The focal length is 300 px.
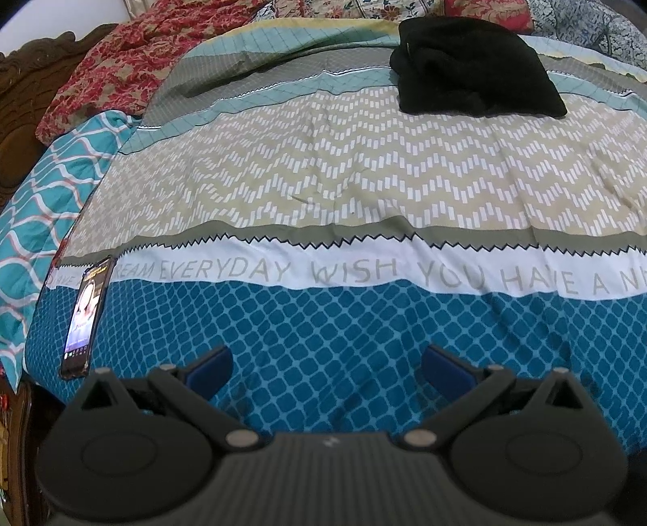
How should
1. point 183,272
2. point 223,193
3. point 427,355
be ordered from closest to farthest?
point 427,355 → point 183,272 → point 223,193

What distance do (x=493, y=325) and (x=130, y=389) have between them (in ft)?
0.612

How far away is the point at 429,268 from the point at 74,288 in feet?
1.428

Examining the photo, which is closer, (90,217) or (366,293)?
(366,293)

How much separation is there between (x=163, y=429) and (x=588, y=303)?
0.769 ft

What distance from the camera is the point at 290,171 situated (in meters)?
0.272

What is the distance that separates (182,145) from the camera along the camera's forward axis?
0.409 m

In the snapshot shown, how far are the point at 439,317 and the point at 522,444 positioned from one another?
0.437 ft

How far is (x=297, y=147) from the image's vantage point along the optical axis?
0.957ft

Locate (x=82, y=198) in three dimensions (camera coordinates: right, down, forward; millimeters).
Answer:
(-490, -157, 429)

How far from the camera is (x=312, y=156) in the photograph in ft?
0.937

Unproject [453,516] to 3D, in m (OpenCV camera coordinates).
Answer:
(0.020, 0.040, 0.036)

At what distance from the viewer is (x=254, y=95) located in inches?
17.51

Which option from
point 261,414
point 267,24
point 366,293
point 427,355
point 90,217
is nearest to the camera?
point 427,355

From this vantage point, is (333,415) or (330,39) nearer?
(333,415)

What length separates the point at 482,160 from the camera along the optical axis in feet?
0.794

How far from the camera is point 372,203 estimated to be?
0.768 feet

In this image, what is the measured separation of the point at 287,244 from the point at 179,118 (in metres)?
0.490

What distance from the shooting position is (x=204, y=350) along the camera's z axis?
0.191m

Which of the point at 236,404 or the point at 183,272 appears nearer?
the point at 236,404

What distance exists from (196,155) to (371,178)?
256mm

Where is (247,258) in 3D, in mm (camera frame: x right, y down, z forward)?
(-65, -15, 228)

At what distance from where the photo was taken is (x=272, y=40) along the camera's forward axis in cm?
47.4
